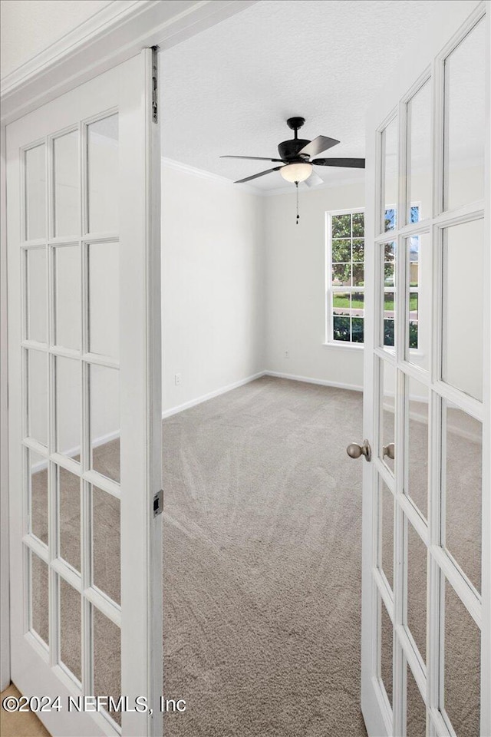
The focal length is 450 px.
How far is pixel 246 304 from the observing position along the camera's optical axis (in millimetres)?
6363

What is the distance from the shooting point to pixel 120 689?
1201mm

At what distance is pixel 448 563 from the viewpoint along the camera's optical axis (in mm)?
806

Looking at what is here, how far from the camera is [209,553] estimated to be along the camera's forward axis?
2.45 m

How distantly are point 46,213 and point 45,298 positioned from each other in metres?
0.25

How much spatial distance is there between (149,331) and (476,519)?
29.6 inches

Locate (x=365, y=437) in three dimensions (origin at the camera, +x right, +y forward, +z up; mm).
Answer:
(366, 1374, -212)

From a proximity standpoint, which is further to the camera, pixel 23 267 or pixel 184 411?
pixel 184 411

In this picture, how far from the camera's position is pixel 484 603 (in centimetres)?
64

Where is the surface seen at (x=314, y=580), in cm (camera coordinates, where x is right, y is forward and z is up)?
(33, 220, -103)

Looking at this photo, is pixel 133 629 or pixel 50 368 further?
pixel 50 368

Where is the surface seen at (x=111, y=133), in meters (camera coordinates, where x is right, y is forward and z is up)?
(-0.33, 1.10, 0.58)

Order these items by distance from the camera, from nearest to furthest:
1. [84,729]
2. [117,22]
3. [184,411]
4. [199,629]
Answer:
1. [117,22]
2. [84,729]
3. [199,629]
4. [184,411]

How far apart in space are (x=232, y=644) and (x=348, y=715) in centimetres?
51

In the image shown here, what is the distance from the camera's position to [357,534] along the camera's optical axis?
2625mm

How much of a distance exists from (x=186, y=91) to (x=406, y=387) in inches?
114

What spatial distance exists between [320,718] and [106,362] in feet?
4.53

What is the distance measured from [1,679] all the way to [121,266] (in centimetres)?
165

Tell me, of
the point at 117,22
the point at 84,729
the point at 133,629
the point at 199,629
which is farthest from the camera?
the point at 199,629

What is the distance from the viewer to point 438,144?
2.65 feet

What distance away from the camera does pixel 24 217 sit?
1470mm

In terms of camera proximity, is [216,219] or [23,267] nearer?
[23,267]

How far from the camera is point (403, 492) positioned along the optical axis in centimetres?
106
